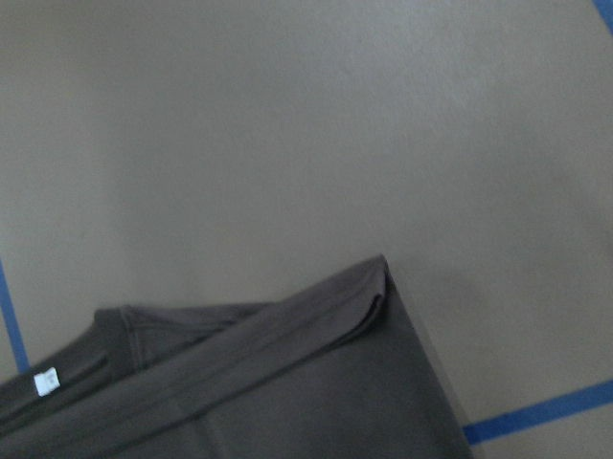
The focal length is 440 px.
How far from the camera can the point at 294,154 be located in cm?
25.3

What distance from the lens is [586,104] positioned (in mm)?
215

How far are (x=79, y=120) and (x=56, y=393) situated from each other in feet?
0.587

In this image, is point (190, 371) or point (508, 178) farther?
point (190, 371)

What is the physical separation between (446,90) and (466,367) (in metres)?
0.143

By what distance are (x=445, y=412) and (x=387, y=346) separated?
4.1 cm

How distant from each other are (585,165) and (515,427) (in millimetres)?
131

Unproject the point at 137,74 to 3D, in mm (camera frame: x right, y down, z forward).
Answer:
(-110, -100, 287)

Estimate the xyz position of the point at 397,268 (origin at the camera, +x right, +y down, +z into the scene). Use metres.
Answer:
(0.047, 0.021, 0.233)

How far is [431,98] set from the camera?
23.5 centimetres

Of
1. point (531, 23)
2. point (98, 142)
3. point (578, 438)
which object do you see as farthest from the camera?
point (98, 142)

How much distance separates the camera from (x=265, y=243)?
0.252 metres

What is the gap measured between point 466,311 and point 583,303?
0.053 meters

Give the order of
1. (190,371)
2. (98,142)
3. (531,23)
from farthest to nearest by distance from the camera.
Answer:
(98,142) → (190,371) → (531,23)

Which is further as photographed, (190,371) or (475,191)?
(190,371)

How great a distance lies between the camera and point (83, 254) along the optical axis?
28.7 centimetres

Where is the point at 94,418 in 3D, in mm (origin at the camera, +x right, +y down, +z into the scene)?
(-132, 118, 274)

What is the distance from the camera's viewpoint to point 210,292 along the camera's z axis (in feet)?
0.847

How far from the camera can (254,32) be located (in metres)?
0.267

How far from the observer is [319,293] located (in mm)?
237

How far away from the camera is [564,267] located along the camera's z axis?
0.212 metres

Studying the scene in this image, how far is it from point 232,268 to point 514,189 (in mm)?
157

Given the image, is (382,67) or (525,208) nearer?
(525,208)
